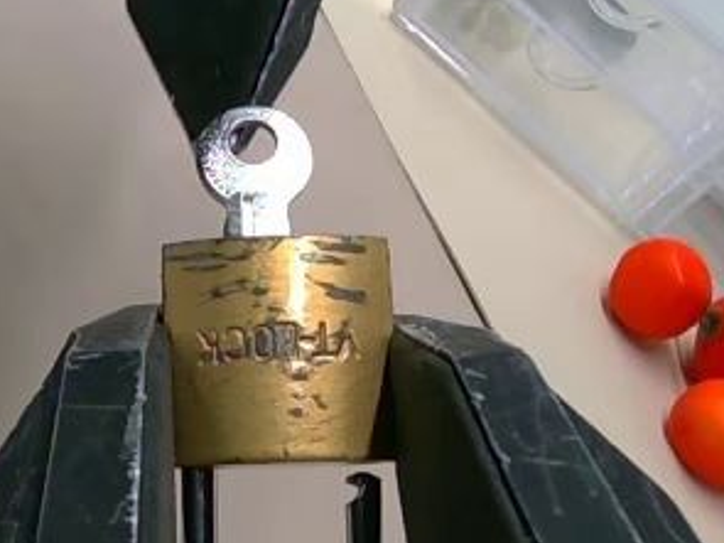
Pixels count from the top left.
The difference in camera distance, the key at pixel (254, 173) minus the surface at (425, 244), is -26.8 cm.
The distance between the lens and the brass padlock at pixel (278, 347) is 9.9 cm.
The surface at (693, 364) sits 42.1 cm from the camera.
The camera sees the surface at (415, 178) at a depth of 40.5 cm.
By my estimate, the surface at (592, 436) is 7.6 cm from the camera.
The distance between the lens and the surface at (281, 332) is 10.0 cm.
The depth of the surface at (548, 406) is 8.0 cm.
